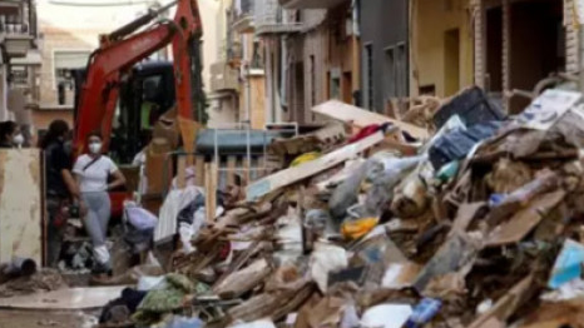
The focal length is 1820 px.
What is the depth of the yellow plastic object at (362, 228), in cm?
1298.4
